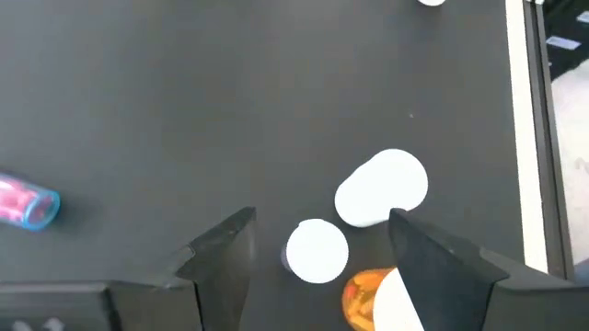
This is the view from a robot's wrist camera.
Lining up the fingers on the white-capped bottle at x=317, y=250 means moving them 0.2 cm left and 2.2 cm down.
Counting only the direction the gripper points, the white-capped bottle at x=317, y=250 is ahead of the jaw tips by 1.3 cm.
